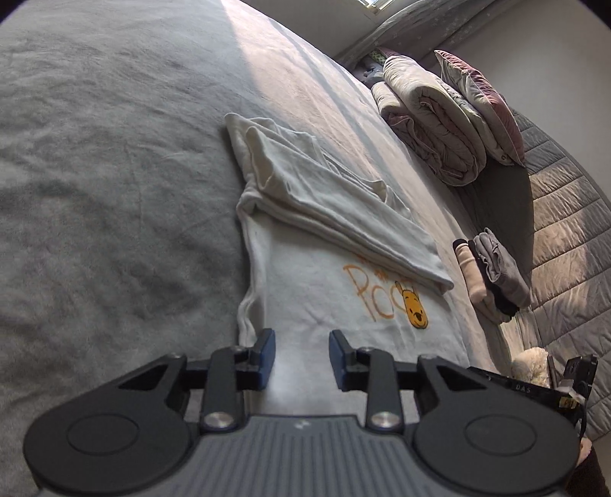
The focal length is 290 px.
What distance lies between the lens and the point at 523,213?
2.931ft

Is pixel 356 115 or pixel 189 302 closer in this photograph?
pixel 189 302

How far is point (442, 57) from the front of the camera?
1.02 meters

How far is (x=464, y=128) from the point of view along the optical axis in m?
0.89

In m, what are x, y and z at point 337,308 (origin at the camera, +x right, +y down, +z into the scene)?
(0.027, 0.030, 0.212)

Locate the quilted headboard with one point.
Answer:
(564, 229)

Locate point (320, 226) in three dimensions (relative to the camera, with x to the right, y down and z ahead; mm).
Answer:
(16, -35, 238)

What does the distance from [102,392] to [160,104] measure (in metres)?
0.23

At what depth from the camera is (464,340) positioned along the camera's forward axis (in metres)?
0.38

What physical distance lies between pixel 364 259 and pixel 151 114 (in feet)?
0.78

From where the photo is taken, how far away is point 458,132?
90.6 centimetres

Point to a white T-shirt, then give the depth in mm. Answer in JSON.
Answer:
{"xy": [305, 290], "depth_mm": 201}

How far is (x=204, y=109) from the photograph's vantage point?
23.5 cm

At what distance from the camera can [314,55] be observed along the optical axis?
0.88 meters

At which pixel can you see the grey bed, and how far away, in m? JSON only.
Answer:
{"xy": [95, 190], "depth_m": 0.127}

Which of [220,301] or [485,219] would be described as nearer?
[220,301]

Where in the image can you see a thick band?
(336, 213)

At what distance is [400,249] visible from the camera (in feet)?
1.11

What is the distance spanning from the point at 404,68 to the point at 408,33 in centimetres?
123.4

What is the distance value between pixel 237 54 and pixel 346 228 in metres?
0.39

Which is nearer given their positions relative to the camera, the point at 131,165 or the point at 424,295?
the point at 131,165
